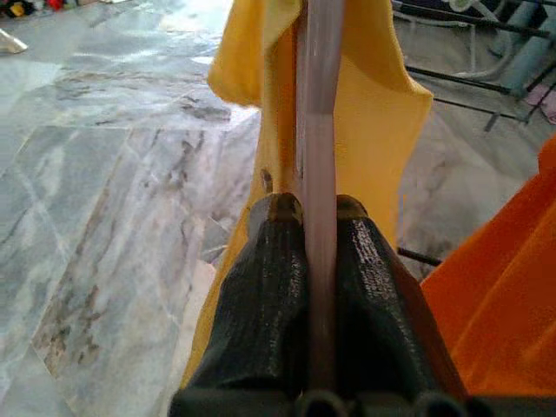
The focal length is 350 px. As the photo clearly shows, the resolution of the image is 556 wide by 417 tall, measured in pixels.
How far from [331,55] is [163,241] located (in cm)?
88.2

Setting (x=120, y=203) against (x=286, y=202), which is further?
(x=120, y=203)

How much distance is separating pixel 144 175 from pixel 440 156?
886 mm

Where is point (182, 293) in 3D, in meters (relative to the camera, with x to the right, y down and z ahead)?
(-0.220, 0.204, 0.819)

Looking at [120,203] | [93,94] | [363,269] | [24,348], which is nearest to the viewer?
[363,269]

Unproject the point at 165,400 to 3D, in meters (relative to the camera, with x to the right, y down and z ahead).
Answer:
(-0.217, 0.380, 0.689)

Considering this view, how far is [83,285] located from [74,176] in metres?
0.35

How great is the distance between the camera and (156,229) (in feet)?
3.01

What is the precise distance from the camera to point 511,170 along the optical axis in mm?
1053

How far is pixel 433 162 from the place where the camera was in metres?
1.07

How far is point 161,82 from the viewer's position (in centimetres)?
128.2

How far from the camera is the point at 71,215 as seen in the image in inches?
36.80

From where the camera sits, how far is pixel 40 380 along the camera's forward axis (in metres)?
0.70

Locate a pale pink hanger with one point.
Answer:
[318, 130]

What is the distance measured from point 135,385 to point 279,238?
779mm

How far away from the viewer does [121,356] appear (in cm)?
73.4

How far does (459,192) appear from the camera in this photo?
100.2 cm

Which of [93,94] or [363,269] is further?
[93,94]
